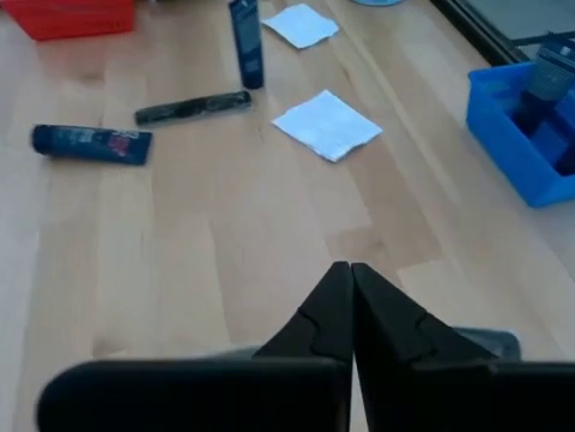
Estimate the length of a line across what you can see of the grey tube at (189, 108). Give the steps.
True size ≈ 12.7 cm
Endpoints: (136, 118), (251, 97)
Size in pixels = √((251 − 136)² + (118 − 97)²) = 117 px
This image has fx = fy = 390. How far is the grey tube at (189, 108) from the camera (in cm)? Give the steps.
Depth = focal length × true size / size in pixels = 390 × 12.7 / 117 = 42.3 cm
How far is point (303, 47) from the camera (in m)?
0.510
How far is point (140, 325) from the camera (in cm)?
28.7
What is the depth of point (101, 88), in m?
0.450
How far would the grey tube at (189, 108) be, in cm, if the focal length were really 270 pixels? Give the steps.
Depth = focal length × true size / size in pixels = 270 × 12.7 / 117 = 29.3 cm
